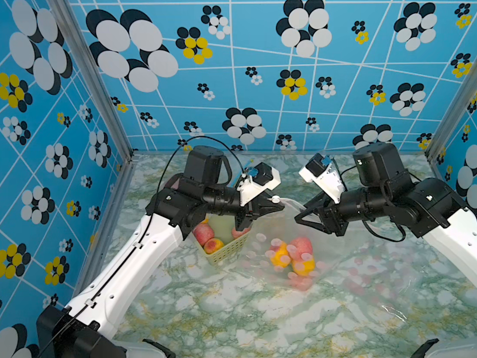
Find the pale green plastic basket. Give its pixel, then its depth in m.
(223, 226), 1.002 m
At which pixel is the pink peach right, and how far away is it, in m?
(302, 244), 0.779 m
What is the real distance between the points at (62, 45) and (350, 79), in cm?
85.3
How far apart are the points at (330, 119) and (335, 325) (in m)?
0.686
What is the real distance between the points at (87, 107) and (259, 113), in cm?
56.0
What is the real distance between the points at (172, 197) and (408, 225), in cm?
37.6
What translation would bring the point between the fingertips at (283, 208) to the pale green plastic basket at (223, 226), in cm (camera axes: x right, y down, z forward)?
-16.4, 8.6, 32.4
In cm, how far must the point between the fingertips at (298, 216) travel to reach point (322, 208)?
9.1
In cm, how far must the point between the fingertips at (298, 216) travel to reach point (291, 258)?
18.3
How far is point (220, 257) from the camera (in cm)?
92.4
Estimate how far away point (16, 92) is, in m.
0.712
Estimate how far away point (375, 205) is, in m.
0.544
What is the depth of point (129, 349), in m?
0.545
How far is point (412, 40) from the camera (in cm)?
93.3
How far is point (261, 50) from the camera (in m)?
0.965
